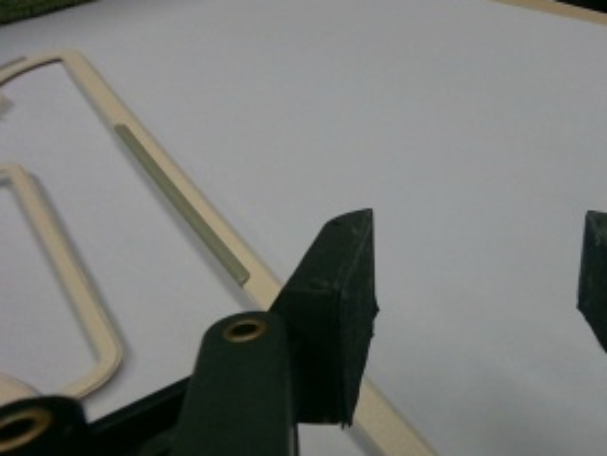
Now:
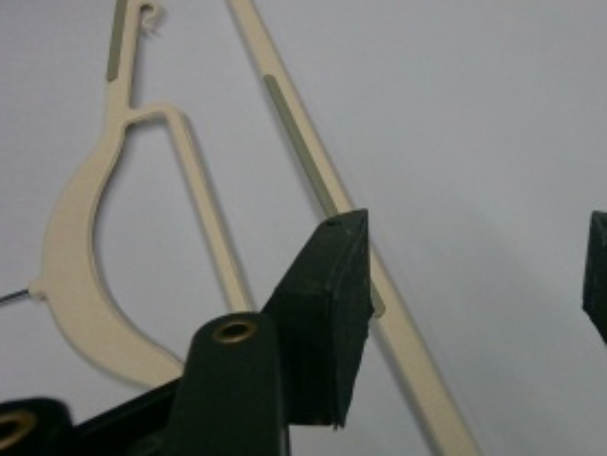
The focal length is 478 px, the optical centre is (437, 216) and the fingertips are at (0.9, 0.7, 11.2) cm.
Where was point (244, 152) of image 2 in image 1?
[96, 190]
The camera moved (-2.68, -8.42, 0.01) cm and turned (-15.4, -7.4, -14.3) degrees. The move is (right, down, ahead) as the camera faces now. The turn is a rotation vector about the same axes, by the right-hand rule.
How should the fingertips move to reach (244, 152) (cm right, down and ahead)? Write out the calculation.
Match in image 1: (96, 190)
Lens distortion: small
With the camera's turn undone = (96, 190) rotated by (15.4, 7.4, 14.3) degrees = (193, -13)
Parallax in y = -13 − 152 = -165 px
Pixels from centre = -13 − 216 = -229 px
Depth = (focal length × move down − pixels from centre × move ahead) ÷ parallax = (478 × (-8.42) − (-229) × 0.01) ÷ (-165) = (-4024.76 − (-2.29)) ÷ (-165) = -4022.47 ÷ (-165) = 24.4 cm
Right of the camera = (x − centre x) × depth ÷ focal length = (244 − 437) × 24.4 ÷ 478 = -9.9 cm
Down from the camera = (y − centre y) × depth ÷ focal length = (152 − 216) × 24.4 ÷ 478 = -3.3 cm
From the fingertips = (right, down, depth) − fingertips = (-9.9, -3.3, 24.4) − (0.9, 0.7, 11.2) = (-10.8, -4.0, 13.2) cm
Would the fingertips close on that exact spot? no
